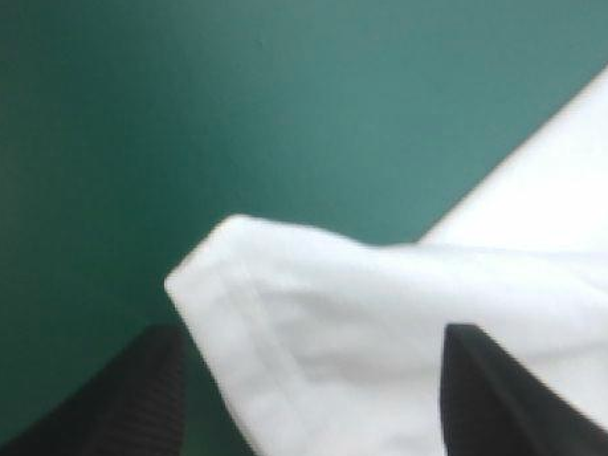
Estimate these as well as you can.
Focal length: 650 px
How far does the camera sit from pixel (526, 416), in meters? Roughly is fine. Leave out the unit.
0.09
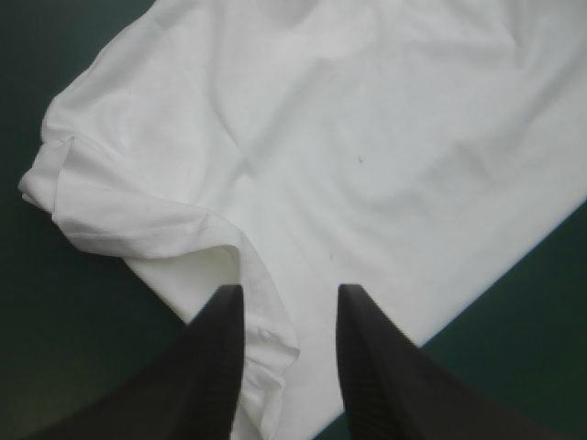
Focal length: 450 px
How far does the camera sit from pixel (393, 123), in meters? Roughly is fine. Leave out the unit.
0.35
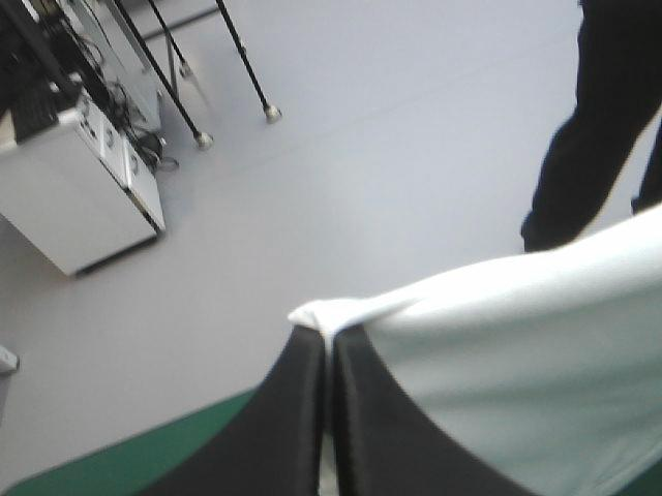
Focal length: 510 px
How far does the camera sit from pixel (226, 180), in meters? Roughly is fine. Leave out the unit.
2.37
